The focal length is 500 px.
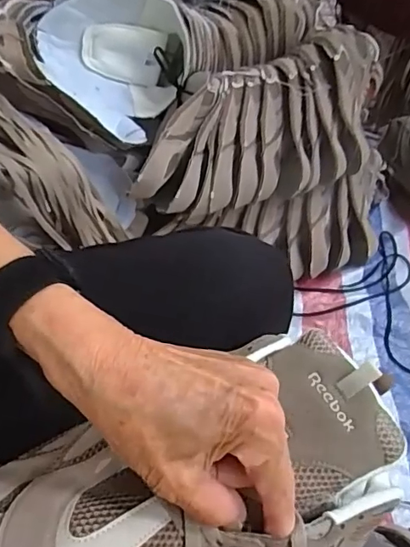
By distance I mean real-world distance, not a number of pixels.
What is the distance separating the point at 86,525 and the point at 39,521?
23mm

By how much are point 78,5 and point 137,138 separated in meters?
0.238

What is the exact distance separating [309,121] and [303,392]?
2.024 feet

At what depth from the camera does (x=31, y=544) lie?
8.93 inches

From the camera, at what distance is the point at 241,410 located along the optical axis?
22.3 centimetres

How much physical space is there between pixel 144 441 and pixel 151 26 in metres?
0.795

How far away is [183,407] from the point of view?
0.220 meters

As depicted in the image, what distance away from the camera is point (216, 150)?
0.743 metres

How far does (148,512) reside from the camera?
25.2cm

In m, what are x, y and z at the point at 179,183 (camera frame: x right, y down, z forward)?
(-0.039, -0.132, 0.746)

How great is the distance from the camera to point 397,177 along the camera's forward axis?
1.061 metres

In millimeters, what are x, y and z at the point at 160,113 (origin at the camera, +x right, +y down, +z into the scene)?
(-77, -274, 872)

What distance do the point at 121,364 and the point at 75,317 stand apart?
0.032 meters

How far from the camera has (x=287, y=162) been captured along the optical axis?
33.60 inches

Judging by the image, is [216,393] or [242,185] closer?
[216,393]

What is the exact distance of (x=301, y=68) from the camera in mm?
837

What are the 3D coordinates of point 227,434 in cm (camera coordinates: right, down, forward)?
(1.0, 7.3, 22.3)

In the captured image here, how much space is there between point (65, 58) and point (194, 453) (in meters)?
0.763

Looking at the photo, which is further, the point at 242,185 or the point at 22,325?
the point at 242,185

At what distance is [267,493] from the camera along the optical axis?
24.2 centimetres
